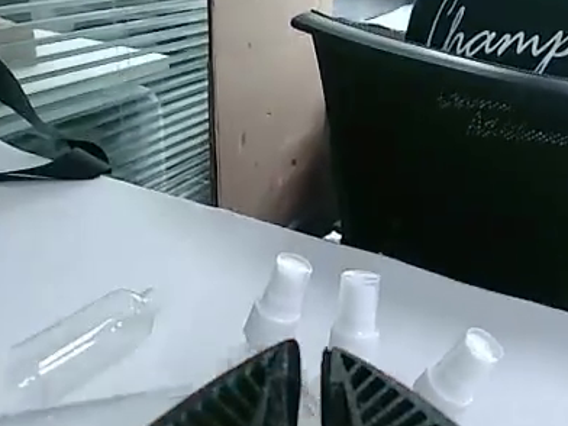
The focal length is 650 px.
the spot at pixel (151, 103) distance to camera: 1.14 m
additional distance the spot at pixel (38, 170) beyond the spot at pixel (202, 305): 0.20 m
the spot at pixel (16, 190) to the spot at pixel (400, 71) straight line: 0.40 m
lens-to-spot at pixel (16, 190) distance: 0.70 m
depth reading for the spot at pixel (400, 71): 0.59 m
